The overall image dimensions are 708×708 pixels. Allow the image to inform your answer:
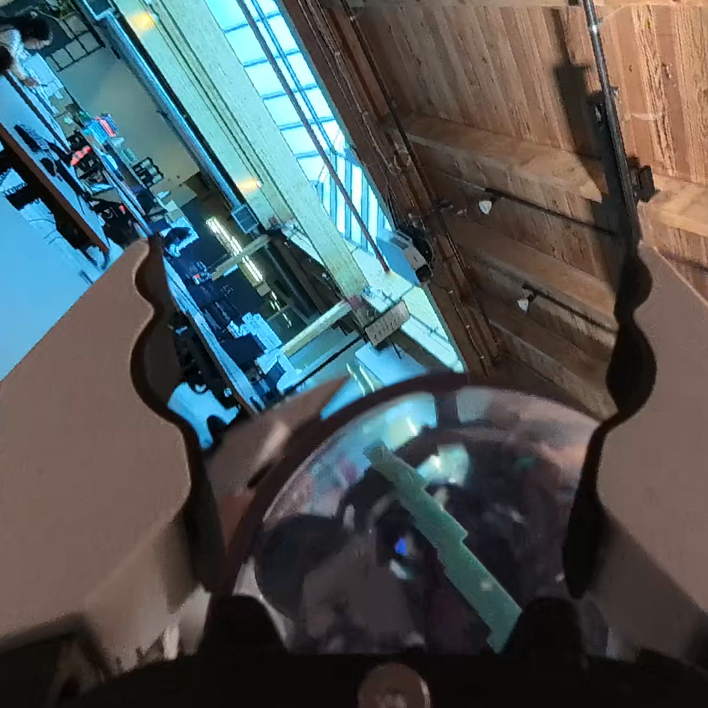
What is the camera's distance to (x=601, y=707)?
2.05 inches

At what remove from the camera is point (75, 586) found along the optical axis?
67 mm

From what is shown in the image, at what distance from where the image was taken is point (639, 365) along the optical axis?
93mm

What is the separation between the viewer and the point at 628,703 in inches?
2.05

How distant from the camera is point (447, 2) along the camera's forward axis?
3449 mm

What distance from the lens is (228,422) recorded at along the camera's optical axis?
4.244 m

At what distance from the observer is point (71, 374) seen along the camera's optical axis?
0.092 m

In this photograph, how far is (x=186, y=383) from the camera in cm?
483.4

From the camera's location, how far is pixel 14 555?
0.230 ft

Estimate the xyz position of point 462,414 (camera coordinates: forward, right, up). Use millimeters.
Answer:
(210, 39, -19)
